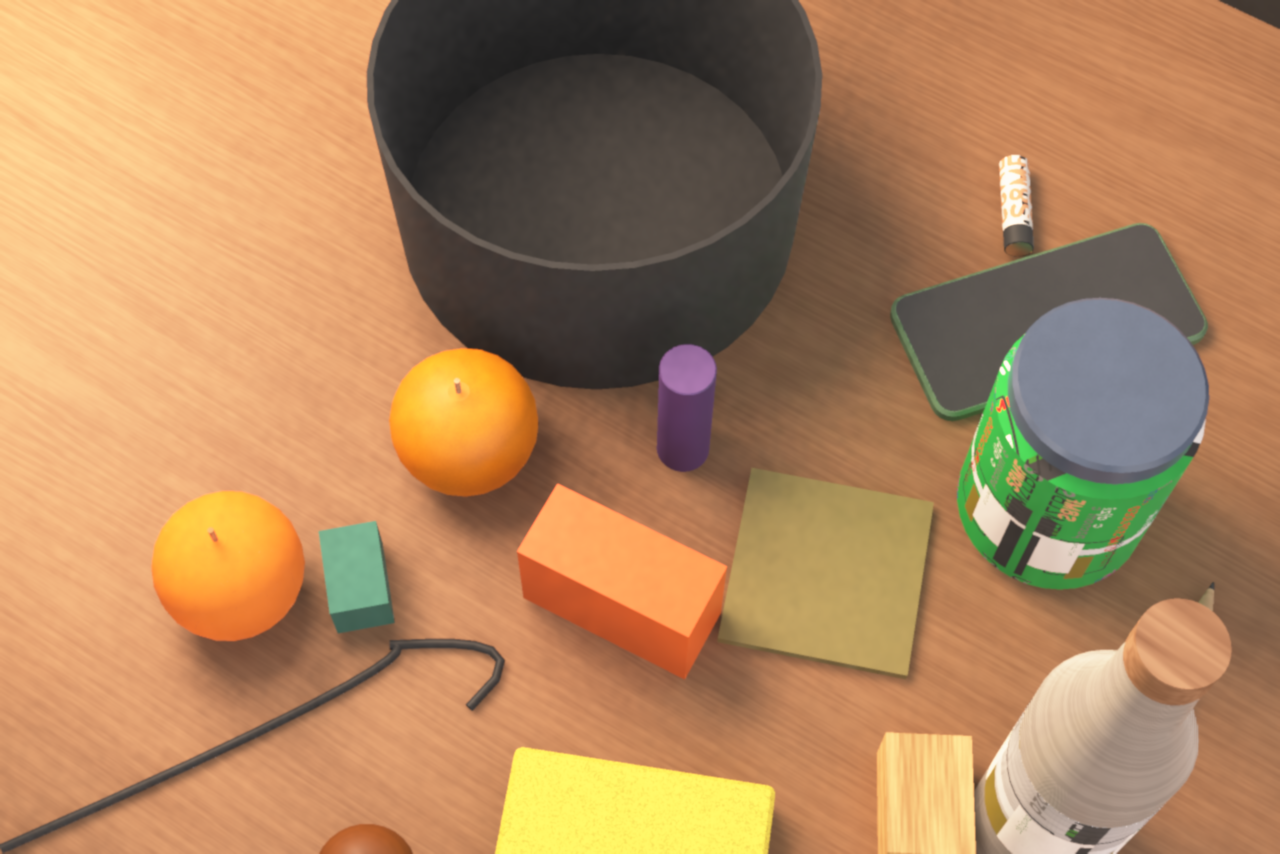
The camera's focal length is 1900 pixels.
Compute the depth of the jar at (1082, 442) in camera coordinates. [inches] Answer in JSON.
Answer:
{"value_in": 29.3}
Tell me the distance between the camera and the battery at (1016, 206). [inches] Answer in JSON.
Answer:
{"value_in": 36.3}
The block at (621, 580) or the spot at (1276, 185): which one is nearer the camera? Answer in JSON.
Answer:
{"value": "block at (621, 580)"}
Tell me how far into the scene the spot at (1026, 578) sits, measured from the camera. [inches] Answer in JSON.
Answer:
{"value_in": 33.1}
How far does the camera sit from the spot at (754, 509) in inches? Answer in JSON.
Answer:
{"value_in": 33.9}
Give the depth of the spot at (803, 833) relative to the camera. [inches] Answer in JSON.
Answer:
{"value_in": 31.6}
Could you work out the distance between the block at (621, 580) and the battery at (1016, 206) in inches? Answer in JSON.
Answer:
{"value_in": 11.3}
Depth of the spot at (226, 572) from the viewer in inches? Answer in JSON.
Answer:
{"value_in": 31.1}
